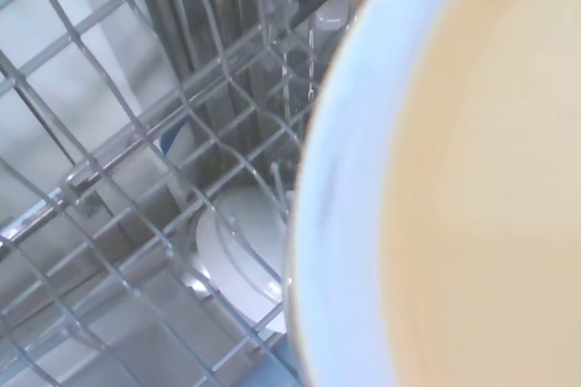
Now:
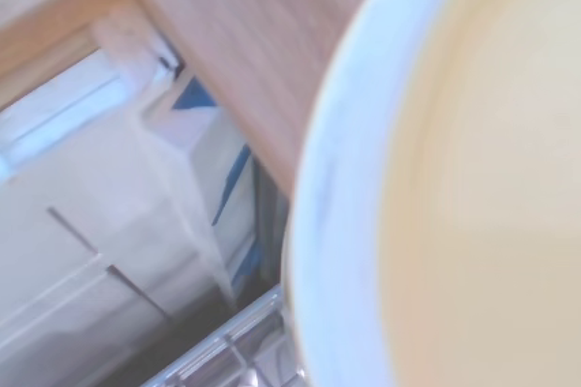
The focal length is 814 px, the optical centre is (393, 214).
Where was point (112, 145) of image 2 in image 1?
out of view
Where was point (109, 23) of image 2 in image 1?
out of view
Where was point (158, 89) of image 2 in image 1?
out of view
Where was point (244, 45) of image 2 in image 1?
out of view
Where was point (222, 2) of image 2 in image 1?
out of view
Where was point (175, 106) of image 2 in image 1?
out of view
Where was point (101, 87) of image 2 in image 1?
out of view
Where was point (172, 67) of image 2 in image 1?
out of view
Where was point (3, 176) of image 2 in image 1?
out of view
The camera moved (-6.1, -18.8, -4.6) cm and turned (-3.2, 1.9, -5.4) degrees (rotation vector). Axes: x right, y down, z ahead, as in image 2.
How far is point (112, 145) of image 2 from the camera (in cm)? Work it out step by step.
Match in image 1: out of view, so can't triangulate
Depth ≈ 33.1 cm
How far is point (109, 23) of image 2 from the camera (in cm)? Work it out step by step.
Match in image 1: out of view, so can't triangulate
Depth ≈ 29.1 cm
